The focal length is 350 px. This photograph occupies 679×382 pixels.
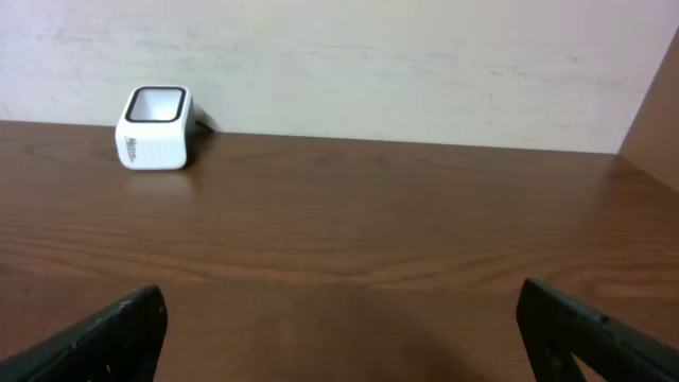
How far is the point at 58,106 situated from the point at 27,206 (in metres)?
0.278

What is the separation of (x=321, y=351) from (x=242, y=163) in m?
0.323

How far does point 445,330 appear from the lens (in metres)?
0.280

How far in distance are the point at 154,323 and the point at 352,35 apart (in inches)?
20.62

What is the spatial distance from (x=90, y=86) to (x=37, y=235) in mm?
324

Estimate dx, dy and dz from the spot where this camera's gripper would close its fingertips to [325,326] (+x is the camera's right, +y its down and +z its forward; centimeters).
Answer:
(-0.9, 7.5, 18.1)

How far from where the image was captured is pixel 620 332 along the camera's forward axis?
6.6 cm

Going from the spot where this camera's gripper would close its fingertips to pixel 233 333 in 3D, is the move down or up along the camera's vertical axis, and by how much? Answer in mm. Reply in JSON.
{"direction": "down", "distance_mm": 77}

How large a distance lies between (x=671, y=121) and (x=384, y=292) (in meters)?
0.574

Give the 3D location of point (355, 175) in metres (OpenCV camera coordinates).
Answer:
(0.028, -0.020, 0.499)

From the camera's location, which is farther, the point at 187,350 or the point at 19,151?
the point at 19,151

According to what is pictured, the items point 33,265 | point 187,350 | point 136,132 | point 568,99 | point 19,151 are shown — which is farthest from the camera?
point 568,99

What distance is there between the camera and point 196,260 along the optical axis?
0.332m

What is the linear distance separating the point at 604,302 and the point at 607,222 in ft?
0.550

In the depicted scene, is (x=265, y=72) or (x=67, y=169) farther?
(x=265, y=72)

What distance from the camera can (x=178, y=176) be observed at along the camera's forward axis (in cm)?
46.6

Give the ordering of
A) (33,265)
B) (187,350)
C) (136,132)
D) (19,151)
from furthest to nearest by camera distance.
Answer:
(19,151), (136,132), (33,265), (187,350)

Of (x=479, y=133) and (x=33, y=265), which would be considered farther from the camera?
(x=479, y=133)

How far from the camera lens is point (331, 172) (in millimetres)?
501

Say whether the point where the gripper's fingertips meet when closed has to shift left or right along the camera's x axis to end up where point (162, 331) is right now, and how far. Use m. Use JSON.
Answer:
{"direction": "left", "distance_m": 0.047}

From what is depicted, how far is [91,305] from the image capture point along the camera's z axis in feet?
0.919

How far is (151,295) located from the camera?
0.087 metres

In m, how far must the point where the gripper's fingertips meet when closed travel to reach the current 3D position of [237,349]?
0.194

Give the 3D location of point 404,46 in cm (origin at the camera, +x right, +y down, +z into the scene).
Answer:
(10.7, -22.5, 53.9)

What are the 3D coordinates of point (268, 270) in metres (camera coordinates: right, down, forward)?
(-0.064, 0.076, 0.326)

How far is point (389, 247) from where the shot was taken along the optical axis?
36.5cm

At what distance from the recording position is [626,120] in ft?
1.974
